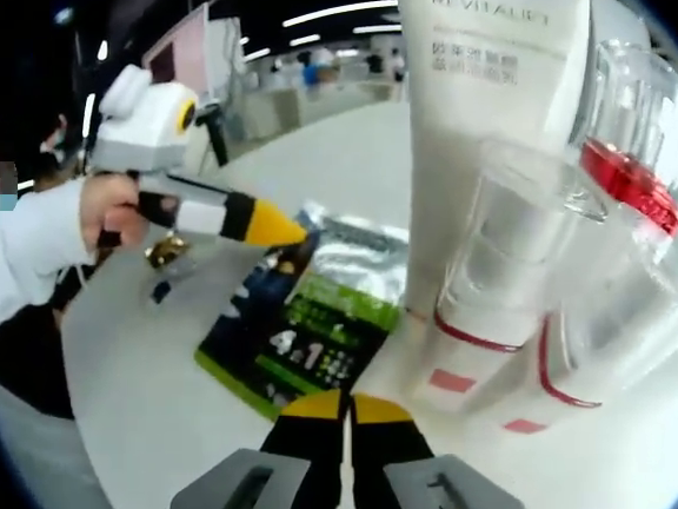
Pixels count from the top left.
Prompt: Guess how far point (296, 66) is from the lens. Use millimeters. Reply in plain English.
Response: From the viewpoint of this photo, point (296, 66) is 2293 mm away.

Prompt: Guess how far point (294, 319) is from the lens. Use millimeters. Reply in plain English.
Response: From the viewpoint of this photo, point (294, 319) is 154 mm away.

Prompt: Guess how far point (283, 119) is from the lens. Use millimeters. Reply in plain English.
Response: From the viewpoint of this photo, point (283, 119) is 2872 mm away.

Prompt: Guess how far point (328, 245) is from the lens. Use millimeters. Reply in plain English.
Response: From the viewpoint of this photo, point (328, 245) is 200 mm away.

